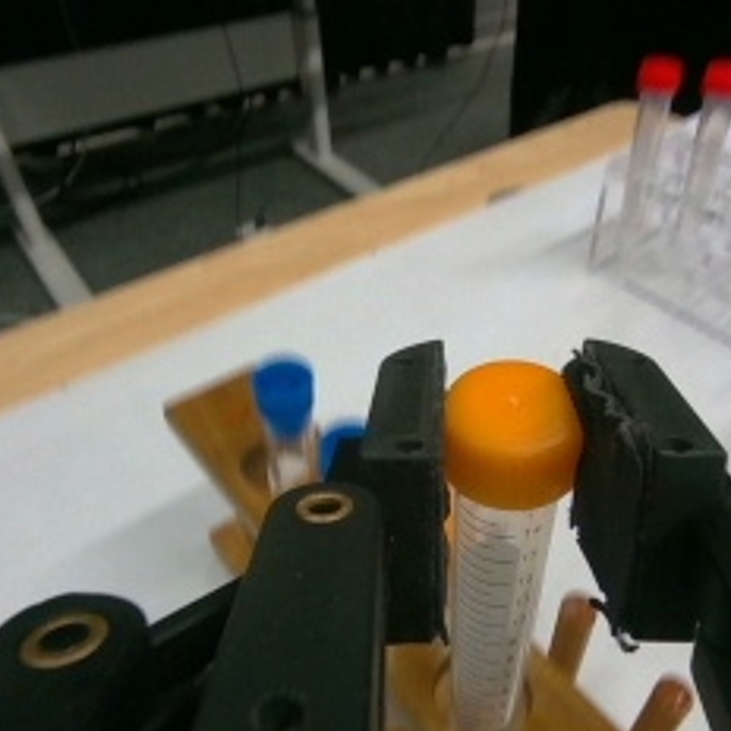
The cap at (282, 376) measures 1.5 cm across.
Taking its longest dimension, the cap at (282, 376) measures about 2.1 cm.
